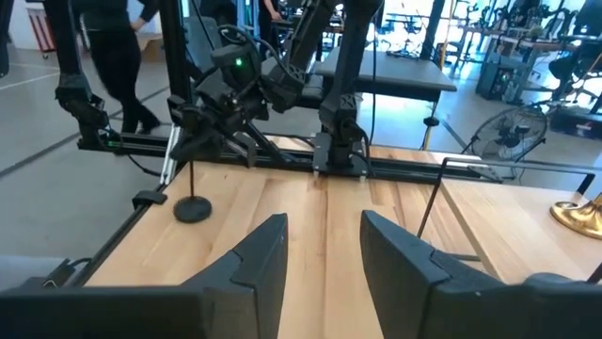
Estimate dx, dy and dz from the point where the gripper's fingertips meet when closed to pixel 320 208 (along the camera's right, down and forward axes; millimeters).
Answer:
(32, 55, 492)

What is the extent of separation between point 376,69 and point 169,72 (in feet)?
2.430

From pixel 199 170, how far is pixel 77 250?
1.280 meters

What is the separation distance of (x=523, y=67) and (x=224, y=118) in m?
4.759

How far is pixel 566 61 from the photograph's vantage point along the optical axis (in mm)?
3629

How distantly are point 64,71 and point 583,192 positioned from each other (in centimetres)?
96.2

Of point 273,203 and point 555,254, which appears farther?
point 273,203

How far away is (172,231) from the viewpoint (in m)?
0.522

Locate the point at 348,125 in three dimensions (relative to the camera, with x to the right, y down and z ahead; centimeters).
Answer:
(10.6, -9.7, 64.6)

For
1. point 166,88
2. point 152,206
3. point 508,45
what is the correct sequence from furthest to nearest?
point 508,45
point 166,88
point 152,206

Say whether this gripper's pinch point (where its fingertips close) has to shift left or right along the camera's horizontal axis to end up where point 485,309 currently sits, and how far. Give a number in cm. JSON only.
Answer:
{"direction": "right", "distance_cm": 1.9}

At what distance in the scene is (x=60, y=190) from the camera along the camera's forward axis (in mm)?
1941

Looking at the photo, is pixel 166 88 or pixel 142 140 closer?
pixel 142 140

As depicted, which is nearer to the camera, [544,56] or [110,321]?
[110,321]

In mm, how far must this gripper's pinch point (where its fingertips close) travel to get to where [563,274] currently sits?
324

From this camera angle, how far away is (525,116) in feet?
7.871

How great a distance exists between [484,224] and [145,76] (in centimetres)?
466.8

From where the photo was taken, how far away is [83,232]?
163.6cm

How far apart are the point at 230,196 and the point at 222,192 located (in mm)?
22

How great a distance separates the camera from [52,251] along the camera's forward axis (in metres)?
1.510

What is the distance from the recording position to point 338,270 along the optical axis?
47.0 cm

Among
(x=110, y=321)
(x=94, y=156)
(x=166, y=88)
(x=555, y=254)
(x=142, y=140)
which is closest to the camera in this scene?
(x=110, y=321)

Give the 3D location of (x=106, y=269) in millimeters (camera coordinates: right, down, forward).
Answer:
(-282, 145, 444)

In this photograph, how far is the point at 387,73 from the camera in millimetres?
1044

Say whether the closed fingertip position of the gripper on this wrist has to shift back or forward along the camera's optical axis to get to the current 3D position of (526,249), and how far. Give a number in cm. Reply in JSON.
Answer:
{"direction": "forward", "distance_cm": 21.4}

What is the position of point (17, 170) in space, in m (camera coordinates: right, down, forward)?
(-1.955, -0.003, 2.096)

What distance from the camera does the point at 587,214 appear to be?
0.356 metres
